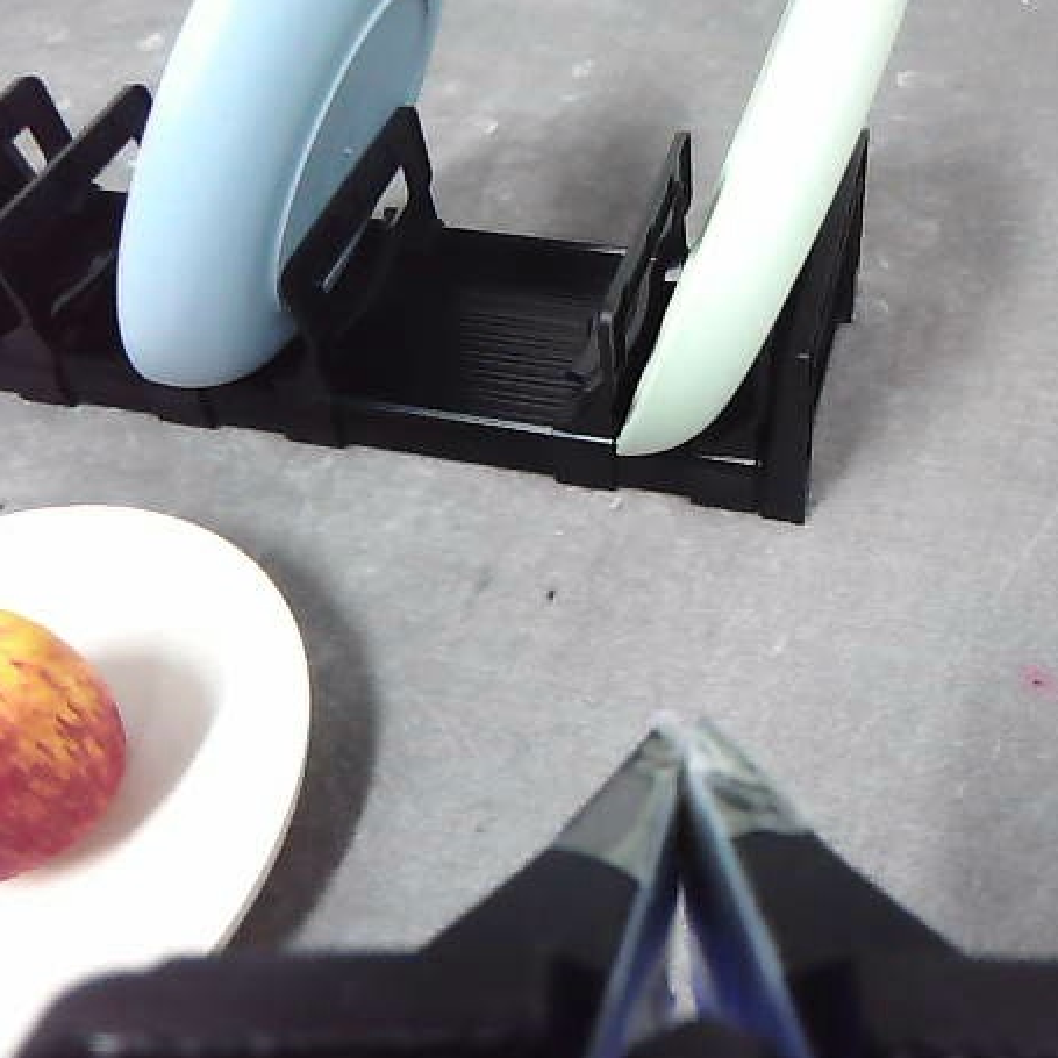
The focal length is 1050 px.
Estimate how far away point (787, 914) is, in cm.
8.4
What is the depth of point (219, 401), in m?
0.401
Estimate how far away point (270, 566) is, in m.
0.370
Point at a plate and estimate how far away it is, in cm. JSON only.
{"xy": [187, 628], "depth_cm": 34.0}
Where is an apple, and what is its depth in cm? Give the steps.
Pixel: (22, 726)
Endpoints: (23, 619), (23, 870)
Span in pixels = 870 - 619 = 251 px
Real span ≈ 6.6 cm
Depth = focal length × real span / span in pixels = 1050 × 6.6 / 251 = 27.6 cm
